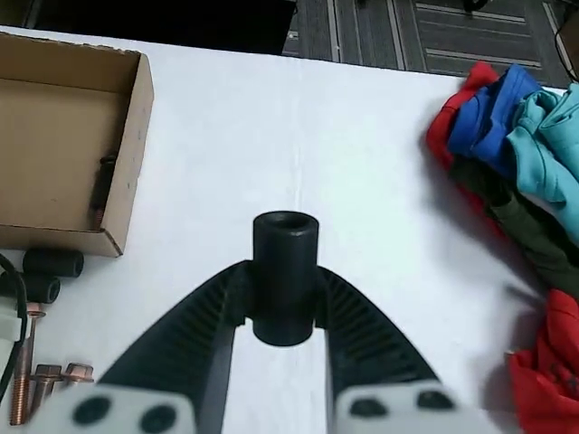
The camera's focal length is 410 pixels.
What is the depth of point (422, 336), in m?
0.320
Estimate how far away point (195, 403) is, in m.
0.078
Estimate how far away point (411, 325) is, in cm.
32.2
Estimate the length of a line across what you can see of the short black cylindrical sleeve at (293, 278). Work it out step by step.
Actual size ≈ 2.2 cm
Endpoints: (255, 277), (320, 280)
Size in the image = sqrt((320 - 255)^2 + (280 - 277)^2) = 65 px
